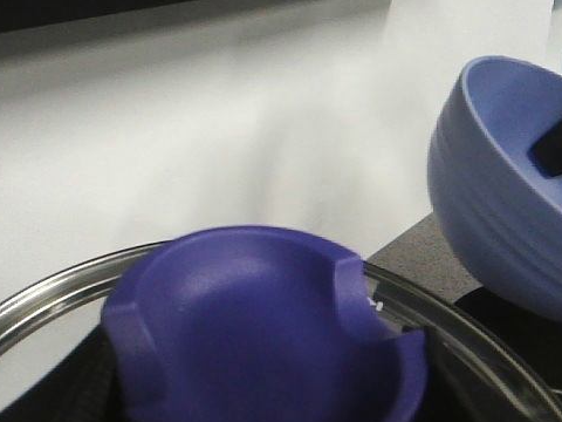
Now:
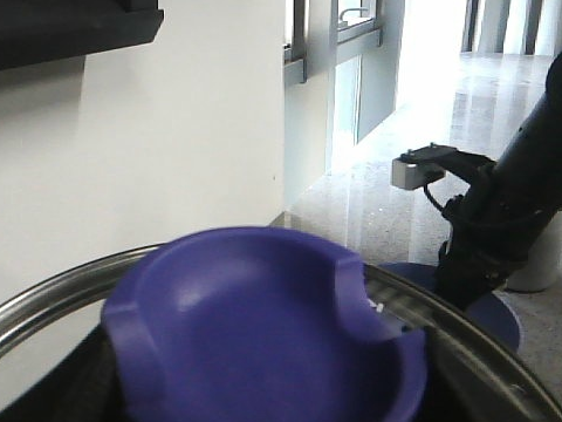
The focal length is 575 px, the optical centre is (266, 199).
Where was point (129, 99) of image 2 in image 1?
[424, 10]
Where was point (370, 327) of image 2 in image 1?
on the gripper
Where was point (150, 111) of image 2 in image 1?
[437, 24]
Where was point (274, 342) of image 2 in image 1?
moved
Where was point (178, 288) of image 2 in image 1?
moved
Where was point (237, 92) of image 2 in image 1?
[510, 12]
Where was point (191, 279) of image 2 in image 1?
moved
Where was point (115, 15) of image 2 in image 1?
out of view
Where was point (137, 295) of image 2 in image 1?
on the gripper
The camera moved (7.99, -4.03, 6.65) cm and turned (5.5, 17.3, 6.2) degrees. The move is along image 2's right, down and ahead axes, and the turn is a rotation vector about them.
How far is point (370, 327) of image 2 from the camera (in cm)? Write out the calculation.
Same point in image 1: it moves with the camera, so can't triangulate
Estimated depth ≈ 10.7 cm
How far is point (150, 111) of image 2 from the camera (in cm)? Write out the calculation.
Same point in image 1: (437, 24)
Lens distortion: small
Corrected for the turn = (437, 24) rotated by (-5.5, -17.3, -6.2) degrees = (241, 81)
Shift in x = 241 − 150 = 91 px
Pixels from centre = 241 − 266 = -25 px
Depth = (focal length × move right − pixels from centre × move ahead) ÷ shift = (575 × 7.99 − (-25) × 6.65) ÷ 91 = (4594.25 − (-166.25)) ÷ 91 = 4760.5 ÷ 91 = 52.3 cm
